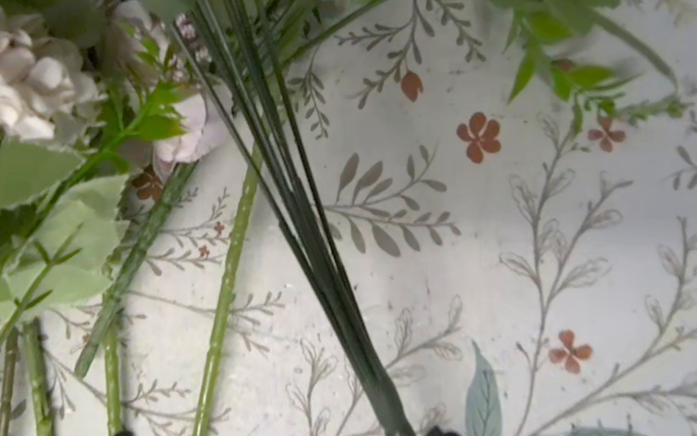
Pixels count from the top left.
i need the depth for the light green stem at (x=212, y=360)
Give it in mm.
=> Around 179 millimetres
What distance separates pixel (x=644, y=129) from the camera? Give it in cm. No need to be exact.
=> Around 20 centimetres
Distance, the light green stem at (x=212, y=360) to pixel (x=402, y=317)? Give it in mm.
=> Around 72 millimetres
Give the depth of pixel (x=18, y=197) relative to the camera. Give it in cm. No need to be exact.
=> Around 10 centimetres
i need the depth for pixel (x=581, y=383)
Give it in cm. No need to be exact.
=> Around 19 centimetres
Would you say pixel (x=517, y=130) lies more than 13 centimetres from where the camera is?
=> Yes
